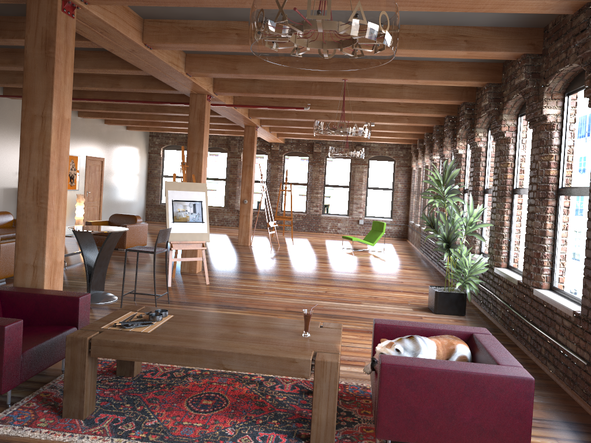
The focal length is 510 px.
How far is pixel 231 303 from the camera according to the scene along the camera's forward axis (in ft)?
22.2

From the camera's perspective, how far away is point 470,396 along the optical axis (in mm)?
2904

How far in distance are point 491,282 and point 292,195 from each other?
1161 centimetres

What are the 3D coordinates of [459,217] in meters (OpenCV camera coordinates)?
(2.14, 0.25, 6.65)

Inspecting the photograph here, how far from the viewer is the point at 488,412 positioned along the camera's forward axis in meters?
2.89

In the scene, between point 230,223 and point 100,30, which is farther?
point 230,223

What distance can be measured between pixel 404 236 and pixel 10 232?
12.0 meters

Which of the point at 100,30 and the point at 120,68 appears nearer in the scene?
the point at 100,30

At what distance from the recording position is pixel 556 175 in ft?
17.1

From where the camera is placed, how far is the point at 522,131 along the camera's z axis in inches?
258

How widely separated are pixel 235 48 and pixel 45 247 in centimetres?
296

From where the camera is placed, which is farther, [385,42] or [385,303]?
[385,303]

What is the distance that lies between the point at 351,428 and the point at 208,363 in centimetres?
105

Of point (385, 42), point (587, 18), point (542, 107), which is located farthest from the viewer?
point (542, 107)

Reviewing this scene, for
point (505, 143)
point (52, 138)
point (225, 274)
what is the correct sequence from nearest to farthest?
point (52, 138) < point (505, 143) < point (225, 274)

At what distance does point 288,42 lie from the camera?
310cm

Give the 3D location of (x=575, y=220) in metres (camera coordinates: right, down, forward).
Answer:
(2.61, 0.21, 4.77)

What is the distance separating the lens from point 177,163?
1853 centimetres

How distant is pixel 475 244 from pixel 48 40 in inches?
260

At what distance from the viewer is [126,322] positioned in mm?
3569

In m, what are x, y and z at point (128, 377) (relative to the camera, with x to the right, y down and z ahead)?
(-1.31, 1.41, 4.01)

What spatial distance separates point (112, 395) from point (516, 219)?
5131mm

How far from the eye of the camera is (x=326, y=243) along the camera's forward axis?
14865mm
